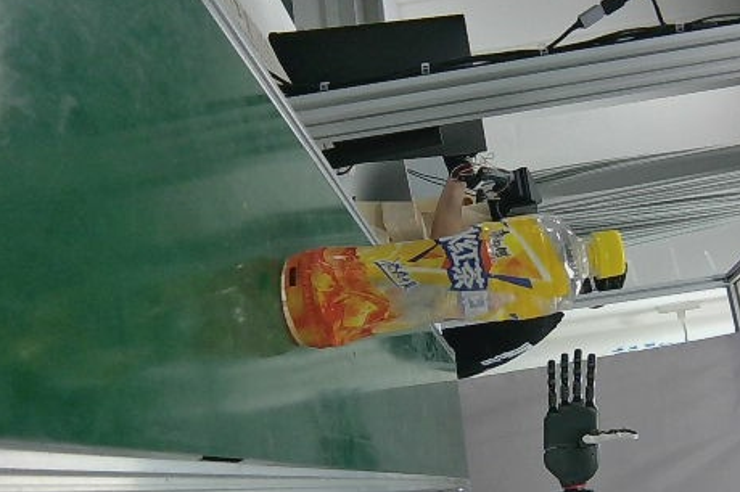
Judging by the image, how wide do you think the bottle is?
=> Approx. 5.5 cm.
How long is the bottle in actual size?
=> Approx. 22.1 cm.
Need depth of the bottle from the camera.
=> Approx. 46.0 cm.
